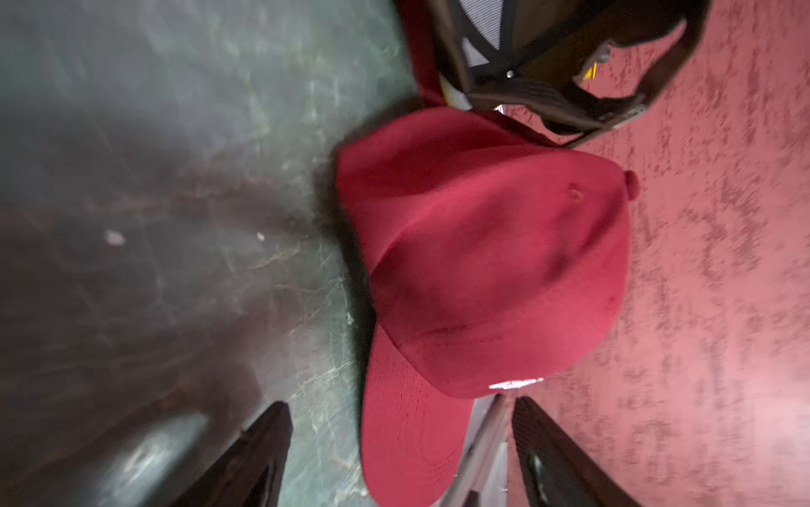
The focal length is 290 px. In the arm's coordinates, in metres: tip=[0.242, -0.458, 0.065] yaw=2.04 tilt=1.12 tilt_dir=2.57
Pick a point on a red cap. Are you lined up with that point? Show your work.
Red cap: pixel (490, 222)
Spot straight below the gripper: (301, 381)
Error right in the picture ≈ 0.034 m
Error up in the picture ≈ 0.061 m
Picture right, in the arm's axes = (cos(yaw), sin(yaw)) = (cos(2.04), sin(2.04)) = (-0.452, 0.892)
Picture up, in the arm's axes = (-sin(yaw), cos(yaw)) = (-0.892, -0.452)
Move = error right · picture right + error up · picture up = 0.034 · (-0.452, 0.892) + 0.061 · (-0.892, -0.452) = (-0.070, 0.003) m
New position = tip + move = (0.242, -0.458) + (-0.070, 0.003) = (0.172, -0.455) m
Distance to move = √((-0.070)² + 0.003²) = 0.070 m
Lined up (within 0.02 m)? 0.070 ≥ 0.02, so no
